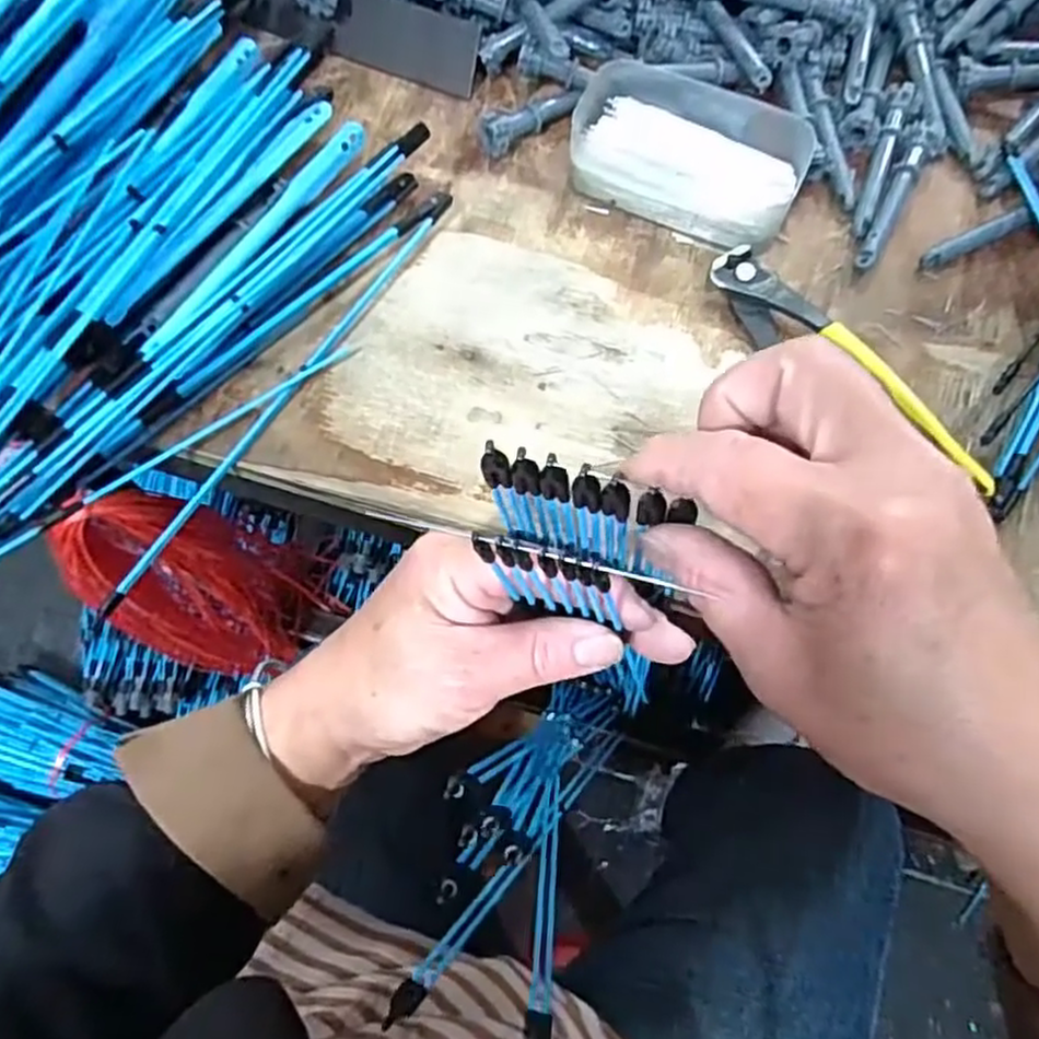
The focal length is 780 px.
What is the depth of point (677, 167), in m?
0.39
